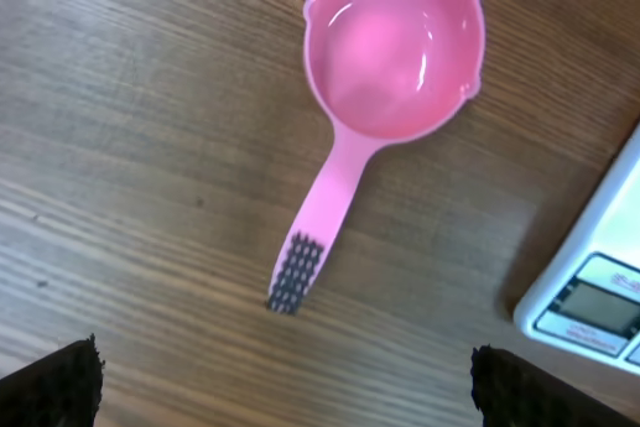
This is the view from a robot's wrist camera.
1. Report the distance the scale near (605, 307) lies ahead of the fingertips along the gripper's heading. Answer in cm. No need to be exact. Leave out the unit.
11
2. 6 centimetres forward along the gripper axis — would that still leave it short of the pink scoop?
yes
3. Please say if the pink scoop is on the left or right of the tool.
right
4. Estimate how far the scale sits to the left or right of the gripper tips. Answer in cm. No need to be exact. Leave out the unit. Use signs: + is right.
+18
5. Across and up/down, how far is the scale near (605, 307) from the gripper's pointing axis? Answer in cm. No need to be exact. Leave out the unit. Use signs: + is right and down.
(+18, +7)
